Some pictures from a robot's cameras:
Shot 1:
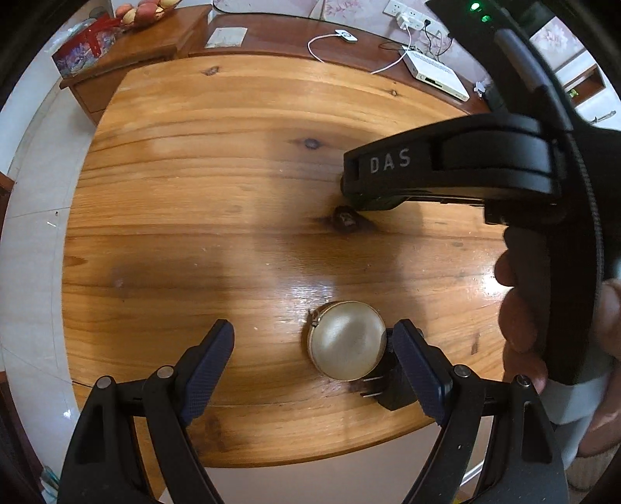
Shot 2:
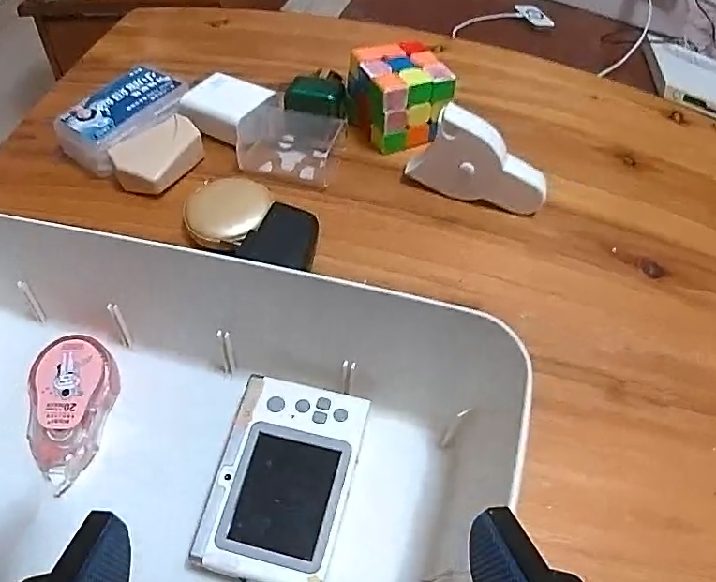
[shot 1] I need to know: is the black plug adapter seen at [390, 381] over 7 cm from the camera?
yes
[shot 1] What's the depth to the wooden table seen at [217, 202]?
15.0 cm
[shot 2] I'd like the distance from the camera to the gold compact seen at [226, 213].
32.2 cm
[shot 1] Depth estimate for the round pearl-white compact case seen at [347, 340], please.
13.8 cm
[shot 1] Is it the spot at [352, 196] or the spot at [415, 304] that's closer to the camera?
the spot at [352, 196]
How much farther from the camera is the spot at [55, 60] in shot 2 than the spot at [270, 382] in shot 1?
95.0 cm
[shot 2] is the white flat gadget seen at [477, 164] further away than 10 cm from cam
yes
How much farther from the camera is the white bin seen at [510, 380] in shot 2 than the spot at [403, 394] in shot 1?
6.9 cm
